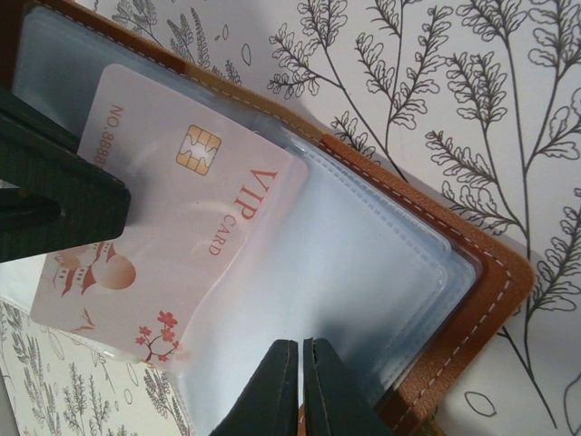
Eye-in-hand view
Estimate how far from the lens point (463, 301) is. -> 3.1 inches
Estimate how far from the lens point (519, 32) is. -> 2.9 inches
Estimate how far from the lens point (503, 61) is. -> 3.0 inches
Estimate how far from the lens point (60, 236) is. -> 3.9 inches
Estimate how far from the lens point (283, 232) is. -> 4.1 inches
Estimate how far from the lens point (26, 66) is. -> 4.2 inches
